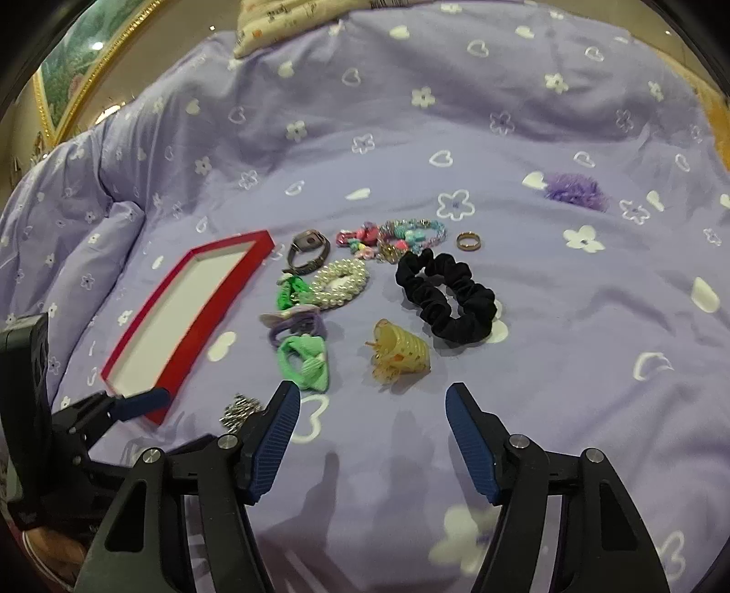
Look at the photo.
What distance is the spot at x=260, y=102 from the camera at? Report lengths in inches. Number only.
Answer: 16.4
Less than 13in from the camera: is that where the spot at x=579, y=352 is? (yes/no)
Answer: Yes.
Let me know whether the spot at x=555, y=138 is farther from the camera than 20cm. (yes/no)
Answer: Yes.
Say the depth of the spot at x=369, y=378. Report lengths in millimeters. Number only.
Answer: 189
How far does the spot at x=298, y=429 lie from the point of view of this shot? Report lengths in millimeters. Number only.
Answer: 170
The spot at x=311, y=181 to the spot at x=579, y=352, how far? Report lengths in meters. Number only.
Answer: 0.445
